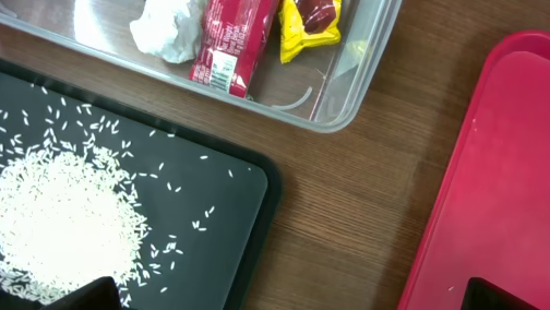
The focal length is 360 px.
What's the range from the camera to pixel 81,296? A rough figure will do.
8 cm

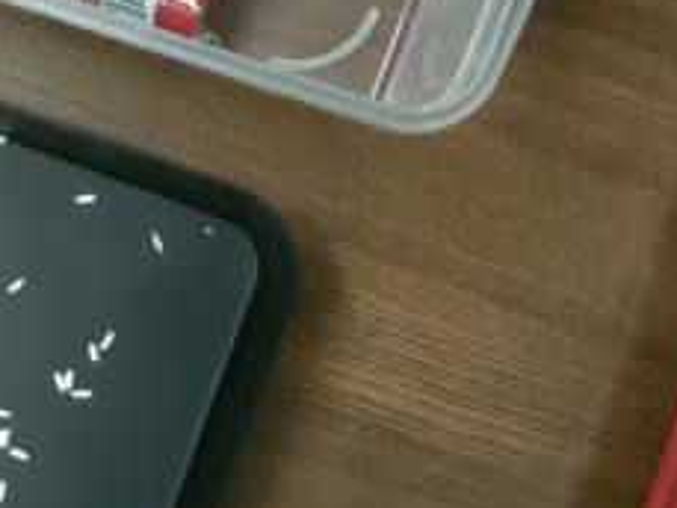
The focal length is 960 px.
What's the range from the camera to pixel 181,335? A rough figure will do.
30 cm

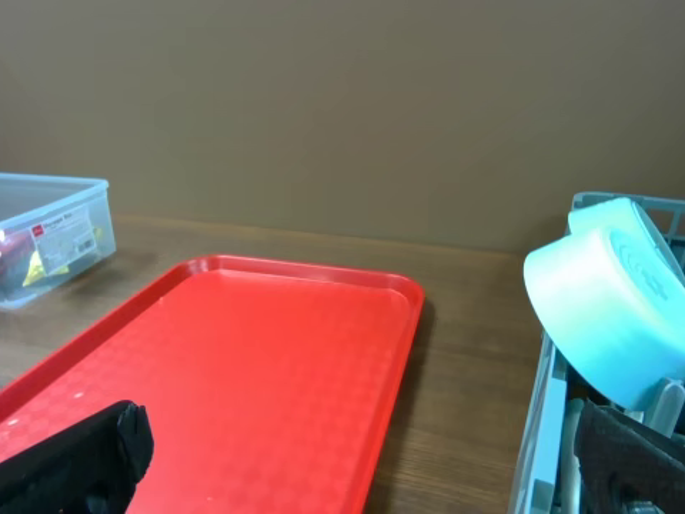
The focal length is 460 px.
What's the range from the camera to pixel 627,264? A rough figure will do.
25 cm

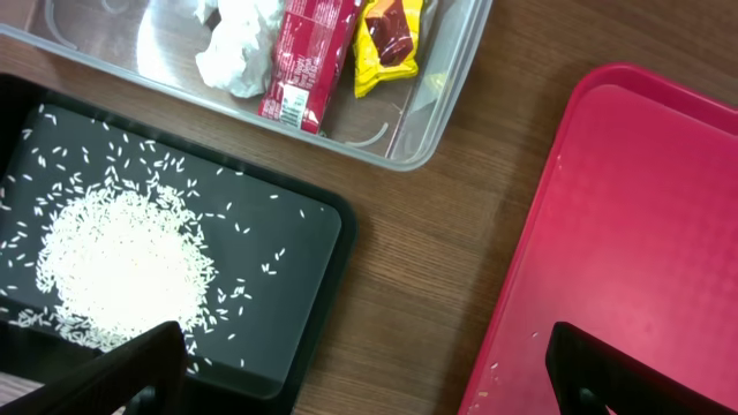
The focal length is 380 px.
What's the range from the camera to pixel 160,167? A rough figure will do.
28 cm

